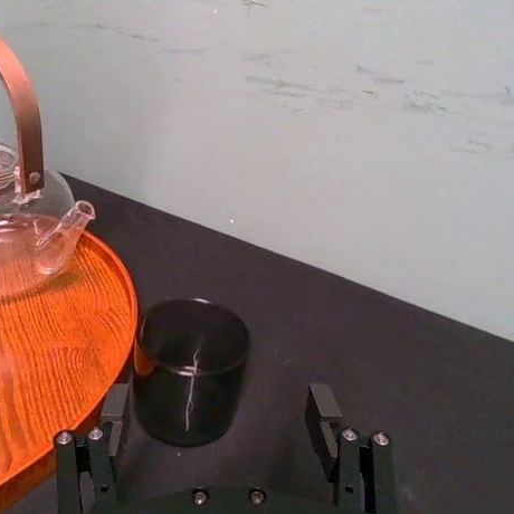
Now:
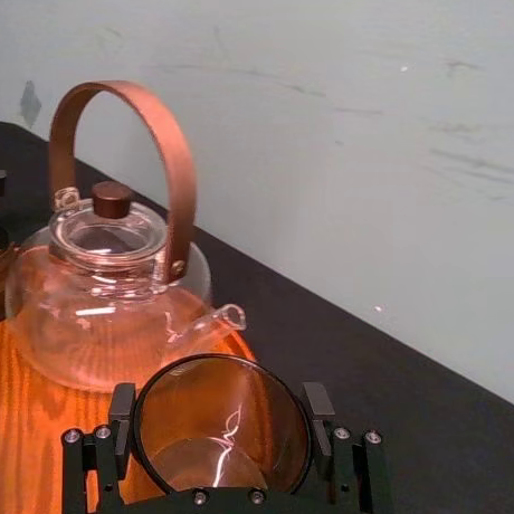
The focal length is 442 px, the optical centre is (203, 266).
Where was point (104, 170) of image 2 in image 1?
out of view
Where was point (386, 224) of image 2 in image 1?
[224, 145]
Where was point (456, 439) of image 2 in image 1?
[287, 300]
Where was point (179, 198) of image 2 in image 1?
[23, 116]
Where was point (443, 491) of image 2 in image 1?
[273, 331]
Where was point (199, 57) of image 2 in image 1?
[49, 15]
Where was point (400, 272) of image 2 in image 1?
[241, 185]
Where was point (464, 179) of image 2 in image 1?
[272, 98]
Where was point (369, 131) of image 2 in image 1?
[199, 67]
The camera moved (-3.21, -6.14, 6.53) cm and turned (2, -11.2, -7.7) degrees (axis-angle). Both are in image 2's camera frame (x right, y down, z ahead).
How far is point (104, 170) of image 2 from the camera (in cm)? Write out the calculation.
Same point in image 1: out of view, so can't triangulate
Estimated depth ~ 64.1 cm
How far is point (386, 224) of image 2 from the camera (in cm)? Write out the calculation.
Same point in image 1: (224, 145)
Lens distortion: small
Corrected for the turn = (224, 145) rotated by (-2, 11.2, 7.7) degrees = (327, 168)
Shift in x = 327 - 386 = -59 px
Pixels from centre = 327 - 203 = 124 px
Depth = (focal length * move right - pixels from centre * move ahead) / shift = (442 * (-3.21) - 124 * 6.53) / (-59) = (-1418.82 - 809.72) / (-59) = -2228.54 / (-59) = 37.8 cm
